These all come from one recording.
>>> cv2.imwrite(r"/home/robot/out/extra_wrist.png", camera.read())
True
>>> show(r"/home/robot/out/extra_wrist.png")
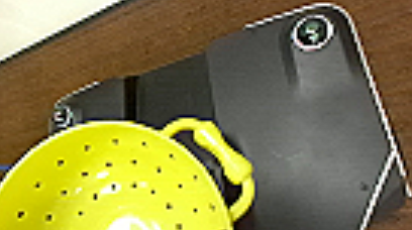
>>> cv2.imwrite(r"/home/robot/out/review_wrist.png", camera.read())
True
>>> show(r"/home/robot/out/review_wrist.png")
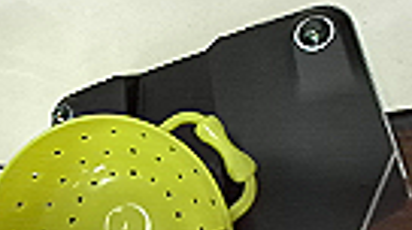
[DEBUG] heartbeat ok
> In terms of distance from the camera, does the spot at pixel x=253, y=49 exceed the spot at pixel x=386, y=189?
Yes.
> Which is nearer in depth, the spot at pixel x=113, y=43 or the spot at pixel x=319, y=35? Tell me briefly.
the spot at pixel x=319, y=35
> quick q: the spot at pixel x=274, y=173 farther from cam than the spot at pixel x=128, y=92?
No.
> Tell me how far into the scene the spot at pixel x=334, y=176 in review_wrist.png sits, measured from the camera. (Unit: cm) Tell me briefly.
Roughly 36.9 cm.
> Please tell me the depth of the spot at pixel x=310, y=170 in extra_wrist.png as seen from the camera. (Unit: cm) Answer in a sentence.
I'd estimate 38.9 cm.
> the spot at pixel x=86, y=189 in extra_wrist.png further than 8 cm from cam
Yes.
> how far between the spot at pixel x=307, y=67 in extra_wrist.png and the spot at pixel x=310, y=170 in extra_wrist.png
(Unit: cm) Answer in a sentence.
I get 15.3 cm.
